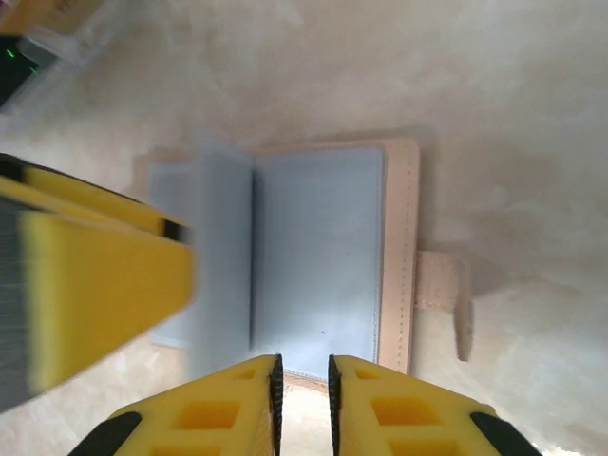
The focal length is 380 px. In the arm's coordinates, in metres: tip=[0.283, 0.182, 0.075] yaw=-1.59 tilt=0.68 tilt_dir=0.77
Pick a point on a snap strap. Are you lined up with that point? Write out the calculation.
Snap strap: pixel (446, 294)
Going straight down, the gripper lands at: (385, 321)
Error right in the image ~ 0.023 m
Error up in the image ~ 0.012 m
Image right, in the arm's axes = (cos(yaw), sin(yaw)) = (cos(-1.59), sin(-1.59)) = (-0.019, -1.000)
Image up, in the arm's axes = (-sin(yaw), cos(yaw)) = (1.000, -0.019)
Move = error right * image right + error up * image up = 0.023 * (-0.019, -1.000) + 0.012 * (1.000, -0.019) = (0.012, -0.023) m
Target = tip + move = (0.283, 0.182) + (0.012, -0.023) = (0.295, 0.159) m
Length of the move = sqrt(0.012**2 + (-0.023)**2) = 0.026 m
Lined up (within 0.02 m)? 0.026 >= 0.02, so no
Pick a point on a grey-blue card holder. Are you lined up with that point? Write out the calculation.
Grey-blue card holder: pixel (318, 252)
Going straight down, the gripper lands at: (385, 321)
Error right in the image ~ -0.028 m
Error up in the image ~ 0.027 m
Image right, in the arm's axes = (cos(yaw), sin(yaw)) = (cos(-1.59), sin(-1.59)) = (-0.019, -1.000)
Image up, in the arm's axes = (-sin(yaw), cos(yaw)) = (1.000, -0.019)
Move = error right * image right + error up * image up = -0.028 * (-0.019, -1.000) + 0.027 * (1.000, -0.019) = (0.028, 0.027) m
Target = tip + move = (0.283, 0.182) + (0.028, 0.027) = (0.311, 0.209) m
Length of the move = sqrt(0.028**2 + 0.027**2) = 0.039 m
Lined up (within 0.02 m)? 0.039 >= 0.02, so no
